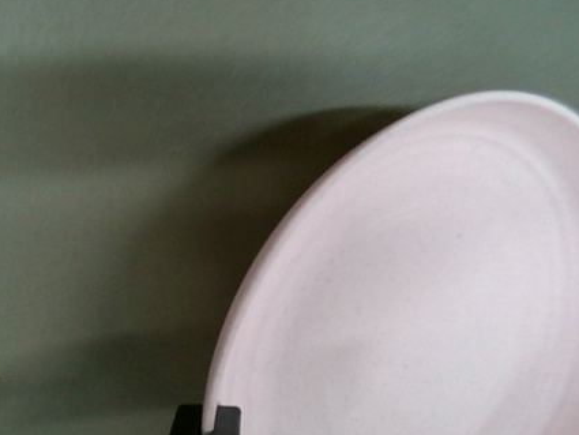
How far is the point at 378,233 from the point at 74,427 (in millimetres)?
123

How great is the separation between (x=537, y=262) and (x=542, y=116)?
2.48 inches

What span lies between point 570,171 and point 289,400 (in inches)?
5.13

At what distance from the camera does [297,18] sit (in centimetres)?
17.1

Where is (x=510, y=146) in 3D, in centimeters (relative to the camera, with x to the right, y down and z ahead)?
(7.5, -2.4, 19.1)

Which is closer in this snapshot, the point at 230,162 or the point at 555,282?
the point at 230,162

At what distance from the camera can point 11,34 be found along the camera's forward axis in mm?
140

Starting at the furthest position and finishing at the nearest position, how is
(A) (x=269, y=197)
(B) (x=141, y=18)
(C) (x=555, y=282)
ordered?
(C) (x=555, y=282), (A) (x=269, y=197), (B) (x=141, y=18)

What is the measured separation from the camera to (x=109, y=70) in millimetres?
152

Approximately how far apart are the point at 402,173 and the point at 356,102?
2.9 cm

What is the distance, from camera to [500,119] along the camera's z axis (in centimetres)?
18.1

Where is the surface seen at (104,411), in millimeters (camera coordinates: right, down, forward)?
(-64, 66, 172)

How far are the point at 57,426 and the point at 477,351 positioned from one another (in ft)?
0.535

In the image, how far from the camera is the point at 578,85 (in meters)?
0.221

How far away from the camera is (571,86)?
22.0cm

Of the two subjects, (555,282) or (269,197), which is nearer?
(269,197)

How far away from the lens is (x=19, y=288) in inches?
6.03

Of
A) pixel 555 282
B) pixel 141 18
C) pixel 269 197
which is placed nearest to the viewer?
pixel 141 18

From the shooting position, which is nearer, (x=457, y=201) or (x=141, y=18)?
(x=141, y=18)

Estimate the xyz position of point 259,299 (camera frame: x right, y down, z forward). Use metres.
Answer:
(-0.010, 0.026, 0.164)

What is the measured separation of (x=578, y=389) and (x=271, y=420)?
14.0cm

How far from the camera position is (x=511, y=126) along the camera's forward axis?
0.605ft

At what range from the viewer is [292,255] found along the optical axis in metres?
0.167
